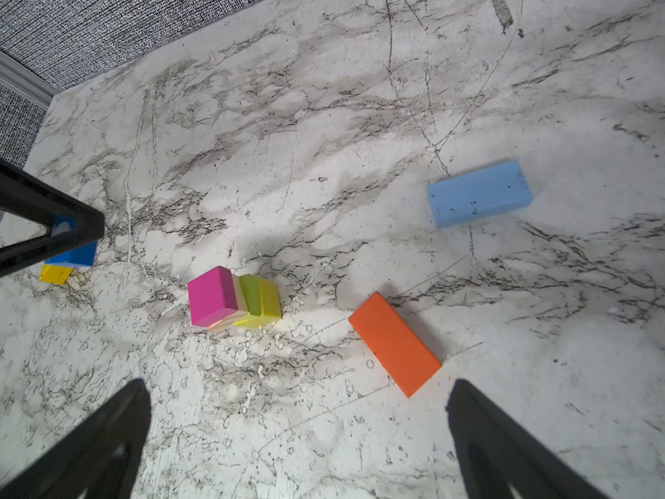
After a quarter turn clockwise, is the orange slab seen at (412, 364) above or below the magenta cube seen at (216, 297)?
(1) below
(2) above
(1) below
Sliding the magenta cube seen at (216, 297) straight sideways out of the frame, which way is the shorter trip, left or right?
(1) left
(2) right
(1) left
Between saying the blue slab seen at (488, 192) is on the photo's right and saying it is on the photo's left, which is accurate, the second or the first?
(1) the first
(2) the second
(1) the first
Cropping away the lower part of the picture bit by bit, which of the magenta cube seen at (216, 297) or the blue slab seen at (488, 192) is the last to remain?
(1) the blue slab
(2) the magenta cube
(1) the blue slab
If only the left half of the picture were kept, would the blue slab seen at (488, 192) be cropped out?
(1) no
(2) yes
(2) yes
